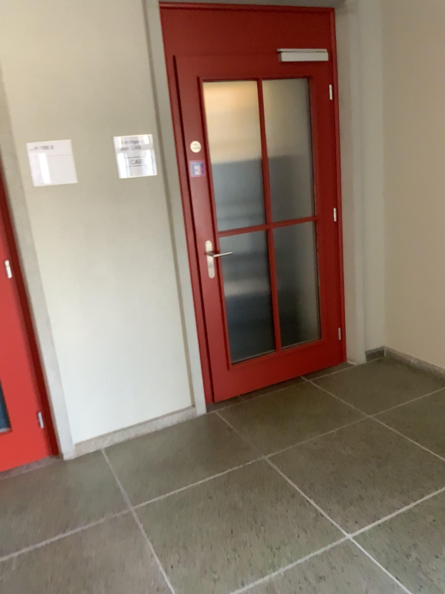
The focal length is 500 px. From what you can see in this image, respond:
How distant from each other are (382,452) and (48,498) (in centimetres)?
170

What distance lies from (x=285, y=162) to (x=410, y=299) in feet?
4.28

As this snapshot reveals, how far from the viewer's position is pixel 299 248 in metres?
3.82

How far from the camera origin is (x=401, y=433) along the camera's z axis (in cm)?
271

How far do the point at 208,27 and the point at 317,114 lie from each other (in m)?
0.88

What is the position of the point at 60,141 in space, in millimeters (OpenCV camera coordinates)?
(-816, -753, 2520)

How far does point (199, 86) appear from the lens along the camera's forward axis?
9.32ft

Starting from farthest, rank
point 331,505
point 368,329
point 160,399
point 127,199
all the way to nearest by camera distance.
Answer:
point 368,329 → point 160,399 → point 127,199 → point 331,505

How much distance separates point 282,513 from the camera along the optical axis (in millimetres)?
2207

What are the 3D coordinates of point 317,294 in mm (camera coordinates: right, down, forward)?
(698, 31, 3617)

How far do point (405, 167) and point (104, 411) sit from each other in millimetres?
2446

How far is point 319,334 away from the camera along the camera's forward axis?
3.64 metres

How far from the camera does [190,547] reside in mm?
2061

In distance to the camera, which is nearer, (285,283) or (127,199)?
(127,199)

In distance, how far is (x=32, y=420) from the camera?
9.16 ft

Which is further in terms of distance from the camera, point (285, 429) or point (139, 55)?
point (285, 429)

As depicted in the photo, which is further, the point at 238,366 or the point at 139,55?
the point at 238,366

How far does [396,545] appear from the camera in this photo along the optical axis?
6.47 ft

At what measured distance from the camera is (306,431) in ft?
9.28

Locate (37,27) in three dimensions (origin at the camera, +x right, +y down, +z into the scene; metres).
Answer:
(-0.88, -1.25, 2.38)

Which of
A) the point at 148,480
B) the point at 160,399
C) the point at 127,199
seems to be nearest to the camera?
the point at 148,480

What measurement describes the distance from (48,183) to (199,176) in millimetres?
863

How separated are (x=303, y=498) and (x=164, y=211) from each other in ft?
5.45
